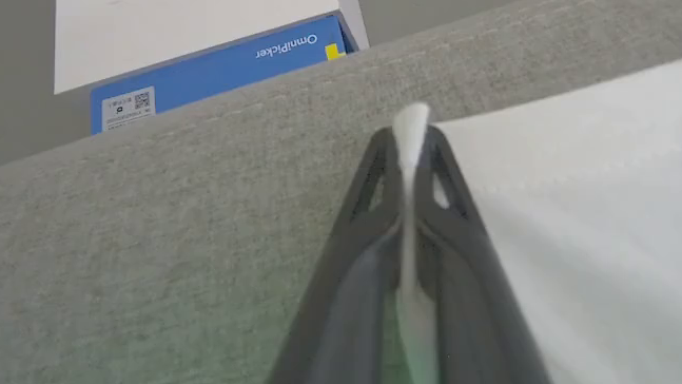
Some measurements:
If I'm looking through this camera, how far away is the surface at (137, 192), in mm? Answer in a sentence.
In this image, the depth of the surface at (137, 192) is roughly 122 millimetres.
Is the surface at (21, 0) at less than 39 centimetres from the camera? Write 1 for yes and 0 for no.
0
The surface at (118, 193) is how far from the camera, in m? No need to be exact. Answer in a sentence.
The distance from the camera to the surface at (118, 193) is 0.12 metres.
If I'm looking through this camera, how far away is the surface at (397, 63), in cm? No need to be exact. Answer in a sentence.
The distance between the lens and the surface at (397, 63) is 13 centimetres.
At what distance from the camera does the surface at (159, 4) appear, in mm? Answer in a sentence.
Along the camera's viewing axis, the surface at (159, 4) is 395 millimetres out.
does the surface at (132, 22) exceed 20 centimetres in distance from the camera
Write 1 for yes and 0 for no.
1
